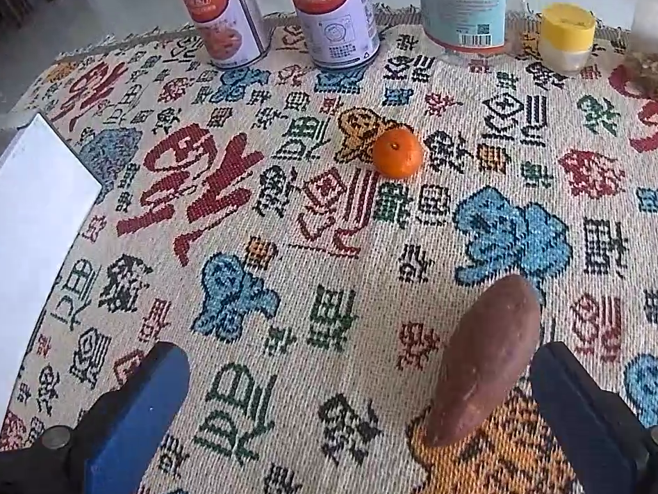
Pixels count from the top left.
Suppose the brown oblong fruit at 495,337 were placed in the small orange at 399,152's spot. Would it appear larger in the camera image than it does now? No
If a gradient fades the image to black at its bottom edge, which of the small orange at 399,152 or the brown oblong fruit at 495,337 would be dimmed more? The brown oblong fruit
Does the brown oblong fruit at 495,337 appear somewhere other than left of the photo's centre? Yes
Suppose the brown oblong fruit at 495,337 and the small orange at 399,152 traded spots. Would the brown oblong fruit at 495,337 then be farther from the camera than the small orange at 399,152? Yes
If a level laser beam moves downward across the image from its top, which of the small orange at 399,152 or the brown oblong fruit at 495,337 does it cross first? The small orange
